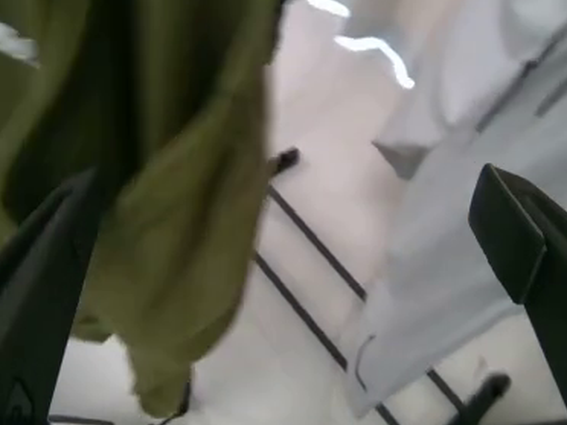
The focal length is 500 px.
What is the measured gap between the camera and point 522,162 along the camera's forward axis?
43.9cm

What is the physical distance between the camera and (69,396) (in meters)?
0.96

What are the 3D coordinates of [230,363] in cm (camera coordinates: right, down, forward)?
(-11.4, 32.1, 106.1)

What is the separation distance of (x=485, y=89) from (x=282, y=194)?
77.2cm

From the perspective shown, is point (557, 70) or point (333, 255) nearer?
point (557, 70)

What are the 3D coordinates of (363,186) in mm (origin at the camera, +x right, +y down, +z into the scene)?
(214, -72, 1348)

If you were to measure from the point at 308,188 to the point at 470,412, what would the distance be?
0.63 m

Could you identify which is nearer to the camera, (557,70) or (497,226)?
(497,226)

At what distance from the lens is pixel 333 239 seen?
4.102ft

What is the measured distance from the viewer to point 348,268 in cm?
121.9

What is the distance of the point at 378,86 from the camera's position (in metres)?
1.53

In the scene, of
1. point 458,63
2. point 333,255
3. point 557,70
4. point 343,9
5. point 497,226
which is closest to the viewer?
point 497,226

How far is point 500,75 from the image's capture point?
533mm

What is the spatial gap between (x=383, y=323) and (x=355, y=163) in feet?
2.18

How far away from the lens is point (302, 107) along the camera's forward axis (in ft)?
4.70

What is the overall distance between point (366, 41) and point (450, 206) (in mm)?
1157

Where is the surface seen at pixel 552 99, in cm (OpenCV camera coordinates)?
(22.8, -9.7, 42.7)

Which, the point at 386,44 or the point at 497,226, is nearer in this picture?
the point at 497,226

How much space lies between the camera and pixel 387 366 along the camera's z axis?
2.222 ft

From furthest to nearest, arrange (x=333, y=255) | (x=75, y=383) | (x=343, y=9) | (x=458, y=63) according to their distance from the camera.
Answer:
(x=343, y=9) → (x=333, y=255) → (x=75, y=383) → (x=458, y=63)

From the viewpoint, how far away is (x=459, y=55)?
592mm

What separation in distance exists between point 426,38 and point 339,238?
65.7 centimetres

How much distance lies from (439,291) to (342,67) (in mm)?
1141
